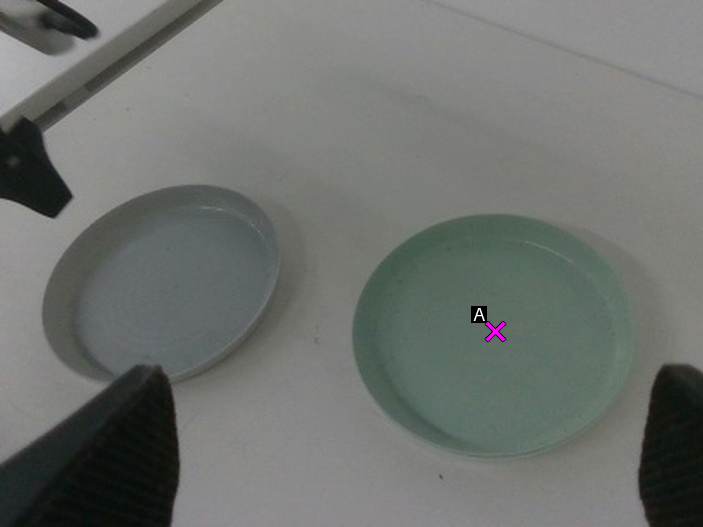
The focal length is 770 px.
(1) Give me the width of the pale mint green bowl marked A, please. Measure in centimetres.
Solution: 18.4 centimetres
